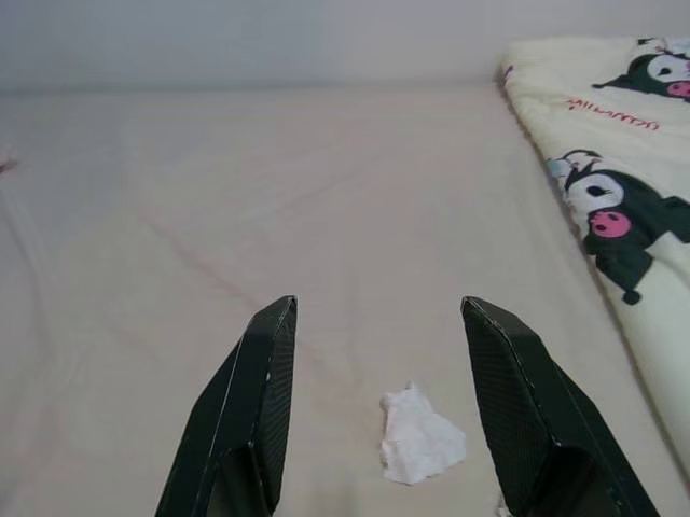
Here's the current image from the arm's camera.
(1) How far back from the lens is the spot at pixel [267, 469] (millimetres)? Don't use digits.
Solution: Seventy-one millimetres
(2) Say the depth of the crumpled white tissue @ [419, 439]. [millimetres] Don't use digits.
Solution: Three hundred eighty-four millimetres
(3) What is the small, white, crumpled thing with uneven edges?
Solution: It looks like a crumpled piece of tissue.
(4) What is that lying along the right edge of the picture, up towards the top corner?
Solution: It is a cream-coloured padded cloth item, like a pillow or folded quilt, printed with cartoon characters.
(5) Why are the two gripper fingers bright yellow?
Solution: They're black, not yellow.
